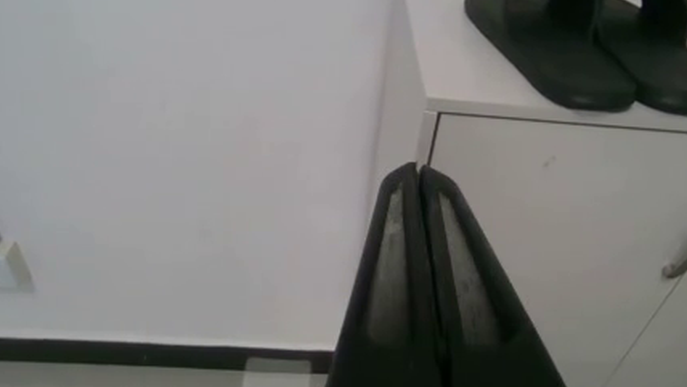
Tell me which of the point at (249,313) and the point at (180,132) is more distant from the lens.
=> point at (249,313)
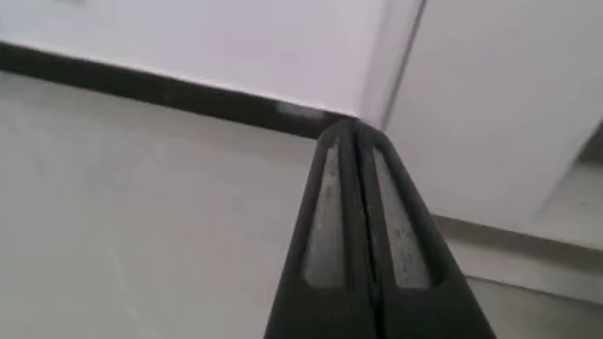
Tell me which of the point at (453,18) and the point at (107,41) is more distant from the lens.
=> point at (107,41)
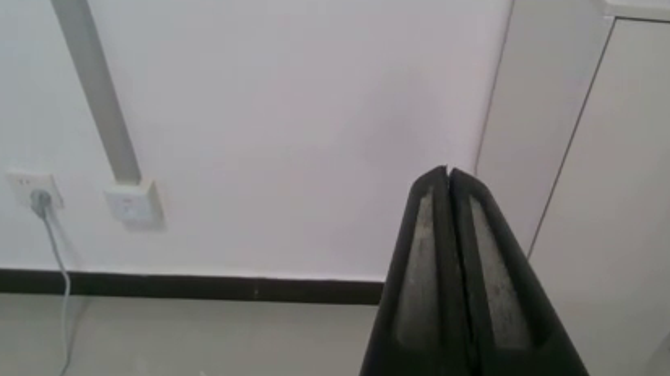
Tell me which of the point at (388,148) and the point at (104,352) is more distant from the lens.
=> point at (104,352)
